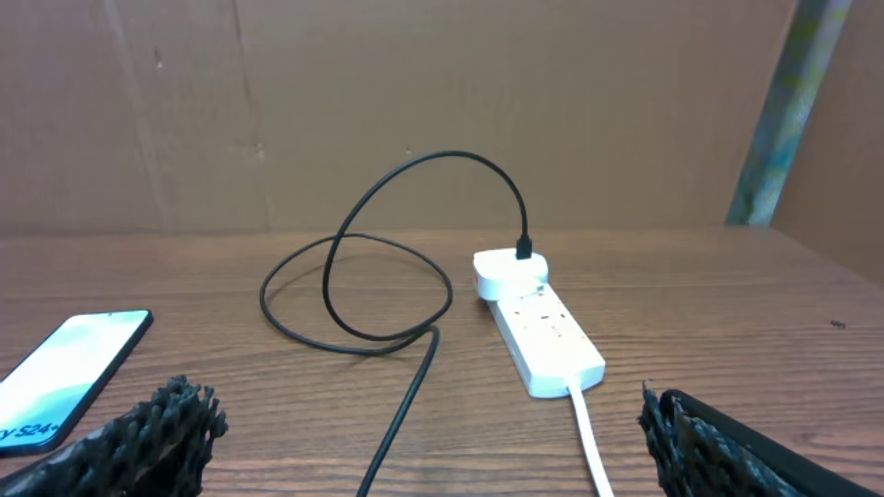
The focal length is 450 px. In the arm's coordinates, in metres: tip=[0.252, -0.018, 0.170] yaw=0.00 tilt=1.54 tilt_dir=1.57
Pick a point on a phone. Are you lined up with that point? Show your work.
Phone: pixel (50, 388)
Where the gripper would land if lowered vertically: below the image
Gap right in the image ≈ -0.291 m
Gap up in the image ≈ 0.182 m
Image right, in the arm's axes = (cos(yaw), sin(yaw)) = (cos(0.00), sin(0.00)) = (1.000, 0.000)
Image up, in the arm's axes = (-sin(yaw), cos(yaw)) = (0.000, 1.000)
Move = gap right × image right + gap up × image up = -0.291 × (1.000, 0.000) + 0.182 × (0.000, 1.000) = (-0.291, 0.182) m
Goal = tip + move = (0.252, -0.018) + (-0.291, 0.182) = (-0.039, 0.164) m
Distance to move = √((-0.291)² + 0.182²) = 0.343 m
Lined up (within 0.02 m)? 0.343 ≥ 0.02, so no
